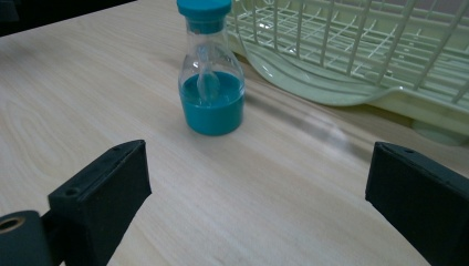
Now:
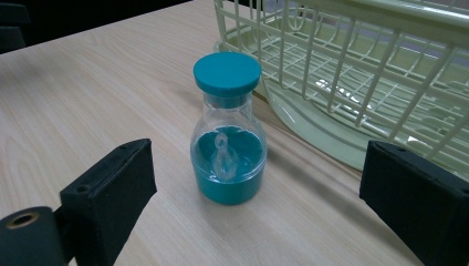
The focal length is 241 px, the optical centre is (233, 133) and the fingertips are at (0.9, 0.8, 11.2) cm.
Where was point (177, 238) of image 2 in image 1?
[171, 161]
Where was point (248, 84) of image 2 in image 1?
[223, 7]
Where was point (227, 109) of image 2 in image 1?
[206, 34]
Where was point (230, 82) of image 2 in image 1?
[207, 4]
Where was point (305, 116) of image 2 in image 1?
[281, 70]
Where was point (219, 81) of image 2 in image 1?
[198, 6]
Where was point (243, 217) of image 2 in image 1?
[228, 144]
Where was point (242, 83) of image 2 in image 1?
[218, 5]
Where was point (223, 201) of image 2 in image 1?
[210, 132]
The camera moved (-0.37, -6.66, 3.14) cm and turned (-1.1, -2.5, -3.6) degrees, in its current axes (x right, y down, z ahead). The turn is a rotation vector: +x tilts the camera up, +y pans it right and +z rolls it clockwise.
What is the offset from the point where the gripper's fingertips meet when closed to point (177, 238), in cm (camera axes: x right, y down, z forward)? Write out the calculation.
Match in image 1: (171, 161)
Lens distortion: small
Without the rotation = (171, 161) rotated by (1.1, 2.5, 3.6) degrees = (181, 152)
Parallax in y = 152 - 238 = -86 px
Pixels from centre = 152 - 133 = 19 px
Depth = (focal length * move down - pixels from centre * move ahead) / parallax = (241 * (-6.66) - 19 * 3.14) / (-86) = (-1605.06 - 59.66) / (-86) = -1664.72 / (-86) = 19.4 cm
Right of the camera = (x - centre x) * depth / focal length = (177 - 233) * 19.4 / 241 = -4.5 cm
Down from the camera = (y - centre y) * depth / focal length = (238 - 133) * 19.4 / 241 = 8.5 cm
Offset = (right, down, depth) - fingertips = (-4.5, 8.5, 19.4) - (0.9, 0.8, 11.2) = (-5.4, 7.7, 8.2) cm
Would the fingertips close on that exact spot? no
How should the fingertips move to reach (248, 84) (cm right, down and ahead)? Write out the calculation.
Match in image 1: (223, 7)
Lens distortion: small
Without the rotation = (223, 7) rotated by (1.1, 2.5, 3.6) degrees = (242, 1)
Parallax in y = 1 - 84 = -83 px
Pixels from centre = 1 - 133 = -132 px
Depth = (focal length * move down - pixels from centre * move ahead) / parallax = (241 * (-6.66) - (-132) * 3.14) / (-83) = (-1605.06 - (-414.48)) / (-83) = -1190.58 / (-83) = 14.3 cm
Right of the camera = (x - centre x) * depth / focal length = (248 - 233) * 14.3 / 241 = 0.9 cm
Down from the camera = (y - centre y) * depth / focal length = (84 - 133) * 14.3 / 241 = -2.9 cm
Offset = (right, down, depth) - fingertips = (0.9, -2.9, 14.3) - (0.9, 0.8, 11.2) = (0.0, -3.7, 3.1) cm
Would the fingertips close on that exact spot? no
